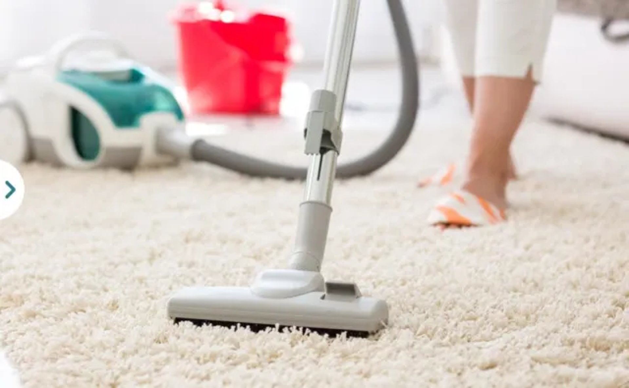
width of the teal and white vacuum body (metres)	0.27
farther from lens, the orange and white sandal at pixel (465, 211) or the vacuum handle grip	vacuum handle grip
